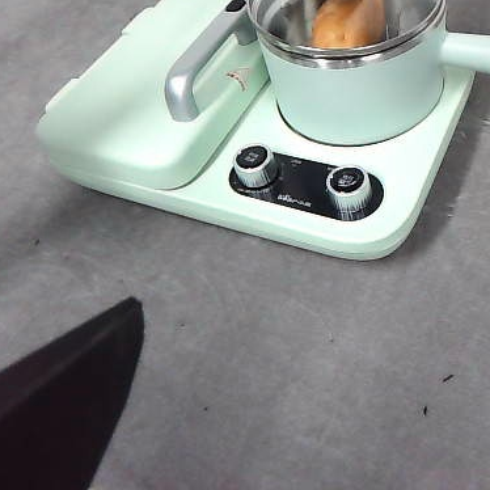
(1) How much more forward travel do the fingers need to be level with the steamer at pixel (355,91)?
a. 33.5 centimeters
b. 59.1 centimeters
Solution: a
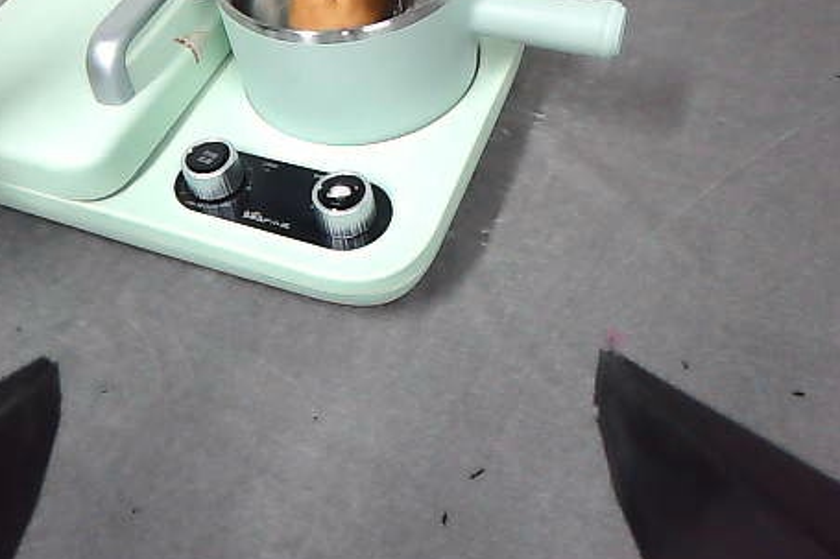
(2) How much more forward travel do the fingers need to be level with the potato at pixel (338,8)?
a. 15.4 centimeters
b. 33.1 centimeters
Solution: b
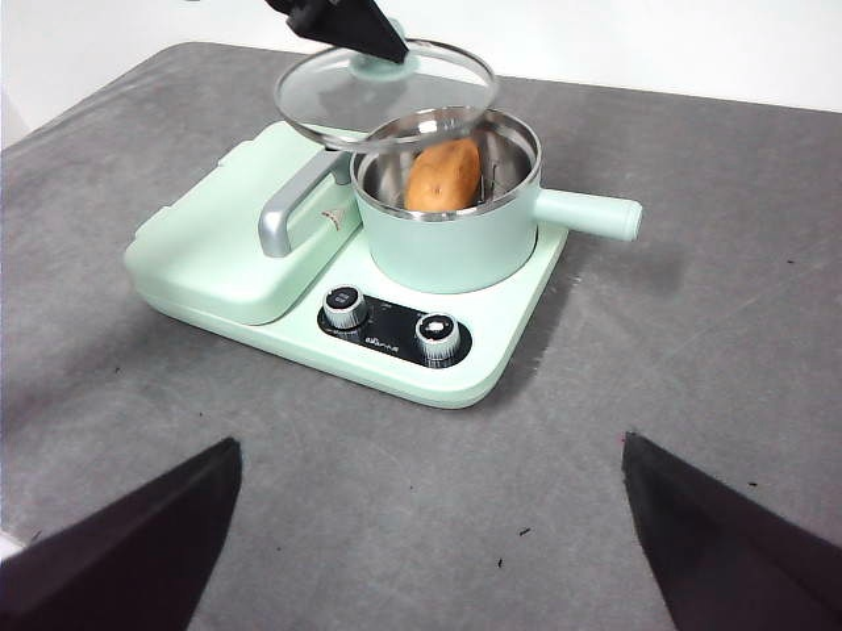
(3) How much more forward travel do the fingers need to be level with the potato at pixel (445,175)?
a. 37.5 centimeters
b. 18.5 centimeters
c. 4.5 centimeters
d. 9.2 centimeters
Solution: a
